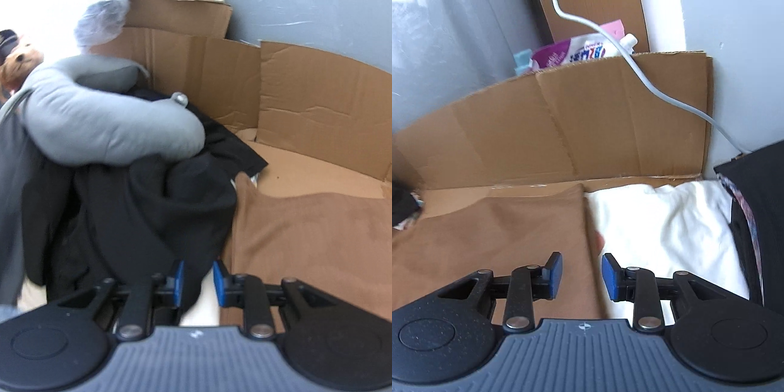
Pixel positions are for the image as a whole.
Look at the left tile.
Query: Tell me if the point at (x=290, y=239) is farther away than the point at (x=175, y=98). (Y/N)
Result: N
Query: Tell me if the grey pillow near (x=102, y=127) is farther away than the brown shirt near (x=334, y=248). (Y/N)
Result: N
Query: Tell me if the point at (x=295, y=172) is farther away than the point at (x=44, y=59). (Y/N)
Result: Y
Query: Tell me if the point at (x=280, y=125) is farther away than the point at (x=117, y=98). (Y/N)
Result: Y
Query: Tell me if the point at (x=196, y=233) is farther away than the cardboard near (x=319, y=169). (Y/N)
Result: N
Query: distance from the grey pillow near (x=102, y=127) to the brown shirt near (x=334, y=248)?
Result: 32.2 centimetres
